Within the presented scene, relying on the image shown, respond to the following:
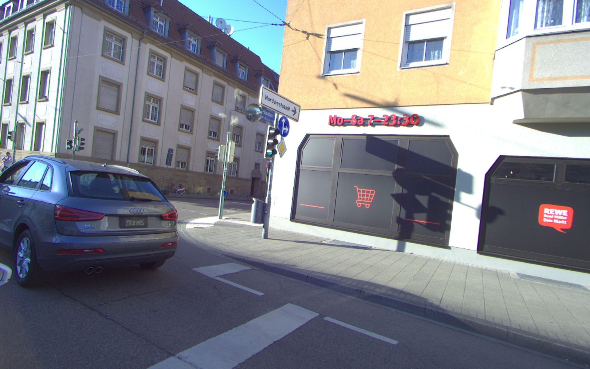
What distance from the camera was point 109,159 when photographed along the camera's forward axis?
869 inches

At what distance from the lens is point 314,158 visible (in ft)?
33.6

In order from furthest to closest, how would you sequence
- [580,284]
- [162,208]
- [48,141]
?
1. [48,141]
2. [580,284]
3. [162,208]

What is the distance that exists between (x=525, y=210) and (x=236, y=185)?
1123 inches

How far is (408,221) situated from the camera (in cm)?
872

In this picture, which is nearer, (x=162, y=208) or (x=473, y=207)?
(x=162, y=208)

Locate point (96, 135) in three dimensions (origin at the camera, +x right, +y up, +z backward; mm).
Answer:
(-13974, 3867, -21151)

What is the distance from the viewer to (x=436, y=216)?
8.37 m

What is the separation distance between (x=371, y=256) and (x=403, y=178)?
2.54 m

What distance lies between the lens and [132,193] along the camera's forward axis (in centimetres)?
453

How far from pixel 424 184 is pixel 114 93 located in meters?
22.5

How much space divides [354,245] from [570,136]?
226 inches

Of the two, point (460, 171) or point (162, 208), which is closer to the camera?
point (162, 208)

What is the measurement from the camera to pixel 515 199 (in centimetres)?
754

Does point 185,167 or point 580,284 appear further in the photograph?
point 185,167

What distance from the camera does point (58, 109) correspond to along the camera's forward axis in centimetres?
1932

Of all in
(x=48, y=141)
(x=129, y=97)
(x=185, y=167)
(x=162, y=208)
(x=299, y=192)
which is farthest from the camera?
(x=185, y=167)

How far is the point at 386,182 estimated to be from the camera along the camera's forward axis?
905 centimetres

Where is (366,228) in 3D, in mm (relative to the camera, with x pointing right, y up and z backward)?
(2151, -1056, -9269)

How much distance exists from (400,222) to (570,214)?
379 centimetres

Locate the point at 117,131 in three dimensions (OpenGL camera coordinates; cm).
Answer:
(-1310, 435, -2225)

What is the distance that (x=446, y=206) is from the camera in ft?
27.1

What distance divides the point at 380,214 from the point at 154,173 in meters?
21.3
